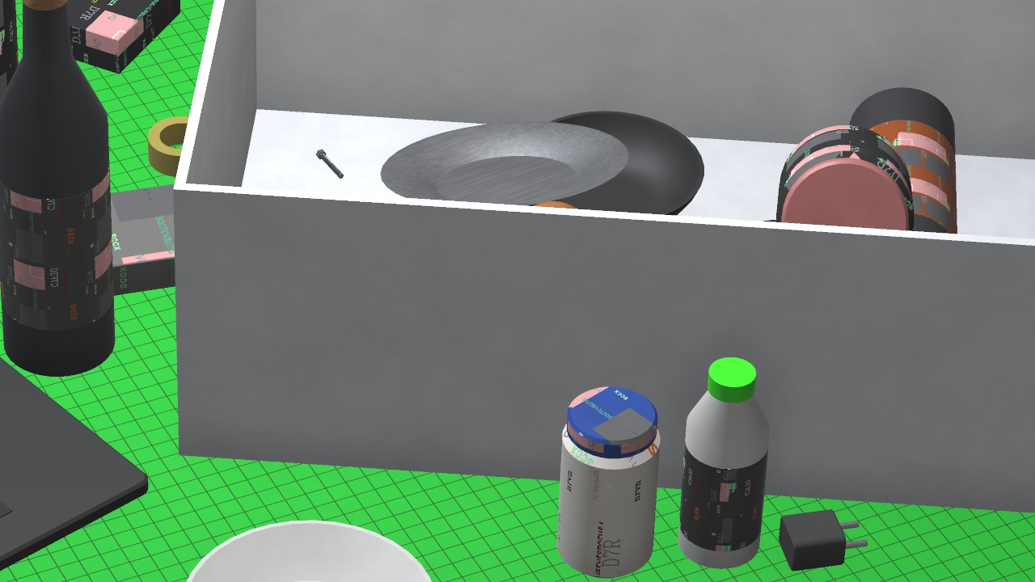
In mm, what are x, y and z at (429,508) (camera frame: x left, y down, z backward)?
(58, 142, -2828)

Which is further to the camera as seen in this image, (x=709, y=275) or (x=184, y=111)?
(x=184, y=111)

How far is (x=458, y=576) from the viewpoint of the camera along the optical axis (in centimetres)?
277.6

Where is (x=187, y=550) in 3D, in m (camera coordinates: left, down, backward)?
(0.213, 0.167, -2.788)

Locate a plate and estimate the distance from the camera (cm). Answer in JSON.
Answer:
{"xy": [505, 163], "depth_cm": 301.7}

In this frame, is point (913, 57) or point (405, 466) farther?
point (913, 57)

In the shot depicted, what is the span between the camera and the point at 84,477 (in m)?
2.823

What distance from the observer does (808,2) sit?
308.0 centimetres

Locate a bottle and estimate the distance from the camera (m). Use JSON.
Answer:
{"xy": [724, 470], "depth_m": 2.738}

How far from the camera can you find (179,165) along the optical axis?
9.013ft

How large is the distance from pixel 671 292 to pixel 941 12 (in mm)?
434

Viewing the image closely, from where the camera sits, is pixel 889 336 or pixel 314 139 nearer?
pixel 889 336

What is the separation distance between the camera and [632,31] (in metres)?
3.105

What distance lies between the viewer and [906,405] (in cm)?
279.5

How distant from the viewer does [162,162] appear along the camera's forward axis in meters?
3.102

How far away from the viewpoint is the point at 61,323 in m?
2.895

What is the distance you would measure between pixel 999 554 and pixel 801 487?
13.8 centimetres

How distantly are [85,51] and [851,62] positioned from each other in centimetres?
57.0

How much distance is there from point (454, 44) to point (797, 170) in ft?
1.305
